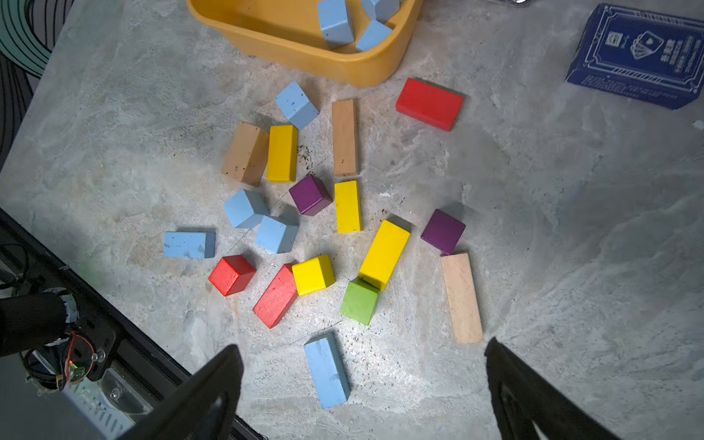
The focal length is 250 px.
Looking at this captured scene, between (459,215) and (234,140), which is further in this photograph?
(234,140)

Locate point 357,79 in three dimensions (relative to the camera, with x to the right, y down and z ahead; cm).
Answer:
(-0.1, -13.1, 25.3)

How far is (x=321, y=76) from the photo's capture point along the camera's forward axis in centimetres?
29.0

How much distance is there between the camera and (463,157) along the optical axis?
0.249 m

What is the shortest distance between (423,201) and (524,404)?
195mm

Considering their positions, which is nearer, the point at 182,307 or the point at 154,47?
the point at 182,307

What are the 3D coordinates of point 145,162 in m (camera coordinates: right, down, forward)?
(-0.290, -0.070, 0.337)

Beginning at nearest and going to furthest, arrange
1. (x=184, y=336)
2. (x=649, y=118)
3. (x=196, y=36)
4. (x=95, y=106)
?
(x=649, y=118) → (x=184, y=336) → (x=196, y=36) → (x=95, y=106)

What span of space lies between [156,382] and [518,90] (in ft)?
1.685

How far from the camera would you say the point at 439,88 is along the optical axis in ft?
0.802

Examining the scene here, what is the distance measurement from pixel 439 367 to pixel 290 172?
0.793 ft

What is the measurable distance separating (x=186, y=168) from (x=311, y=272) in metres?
0.224

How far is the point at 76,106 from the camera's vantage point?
0.372 m

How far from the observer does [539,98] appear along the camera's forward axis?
238 mm

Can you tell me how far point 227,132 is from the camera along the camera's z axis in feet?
1.024

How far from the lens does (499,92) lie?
246 mm

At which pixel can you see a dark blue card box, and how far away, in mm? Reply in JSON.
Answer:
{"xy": [640, 53], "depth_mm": 206}

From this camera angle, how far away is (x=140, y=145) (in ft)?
1.119
